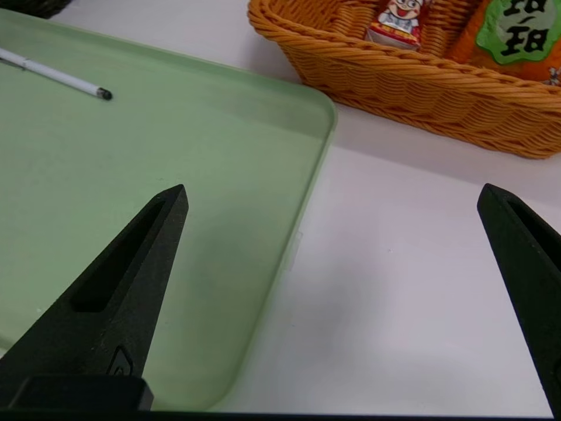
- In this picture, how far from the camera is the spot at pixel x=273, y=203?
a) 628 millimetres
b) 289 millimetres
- b
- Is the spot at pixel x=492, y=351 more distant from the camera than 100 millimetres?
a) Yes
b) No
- a
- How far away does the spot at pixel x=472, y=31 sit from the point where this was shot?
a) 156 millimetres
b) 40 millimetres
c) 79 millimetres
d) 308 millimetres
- d
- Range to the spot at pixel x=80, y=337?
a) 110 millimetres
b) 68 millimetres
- b
